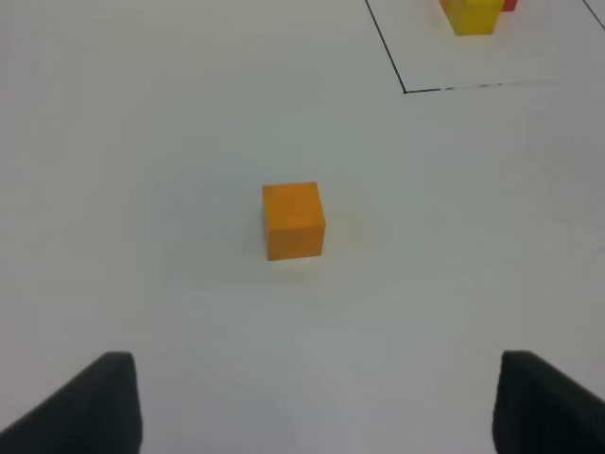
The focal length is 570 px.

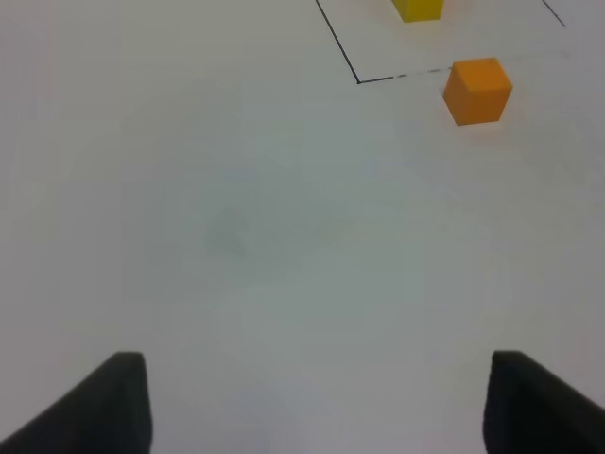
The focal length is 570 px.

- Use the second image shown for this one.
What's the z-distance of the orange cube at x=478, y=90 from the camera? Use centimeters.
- 48.6 centimeters.
